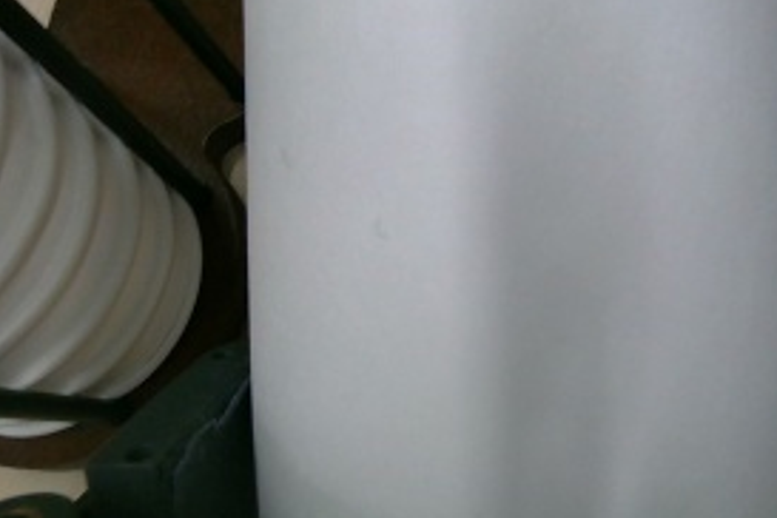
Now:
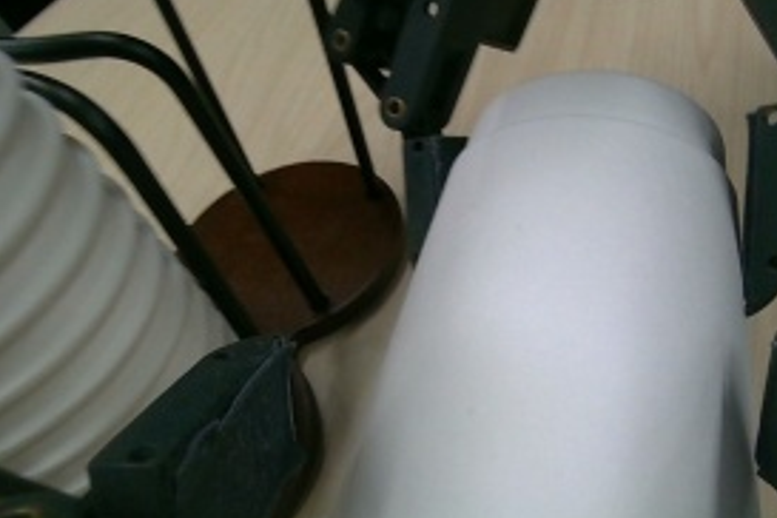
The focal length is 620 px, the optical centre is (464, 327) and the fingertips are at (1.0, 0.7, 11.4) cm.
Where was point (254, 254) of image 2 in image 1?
[152, 24]
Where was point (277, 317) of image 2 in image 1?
[187, 111]
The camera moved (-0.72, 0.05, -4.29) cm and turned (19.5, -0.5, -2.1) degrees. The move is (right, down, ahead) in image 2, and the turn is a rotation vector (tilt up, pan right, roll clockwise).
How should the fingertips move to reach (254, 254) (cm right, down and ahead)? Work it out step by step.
Match in image 1: (152, 24)
Lens distortion: small
With the camera's turn undone = (152, 24) rotated by (-19.5, 0.5, 2.1) degrees = (195, 247)
Shift in x = 195 - 254 = -59 px
Pixels from centre = 195 - 464 = -269 px
Depth = (focal length × move right - pixels from centre × move ahead) / shift = (620 × (-0.72) - (-269) × (-4.29)) / (-59) = (-446.4 - 1154.01) / (-59) = -1600.41 / (-59) = 27.1 cm
Right of the camera = (x - centre x) × depth / focal length = (254 - 464) × 27.1 / 620 = -9.2 cm
Down from the camera = (y - centre y) × depth / focal length = (254 - 327) × 27.1 / 620 = -3.2 cm
From the fingertips = (right, down, depth) - fingertips = (-9.2, -3.2, 27.1) - (1.0, 0.7, 11.4) = (-10.2, -3.9, 15.7) cm
Between the fingers? no
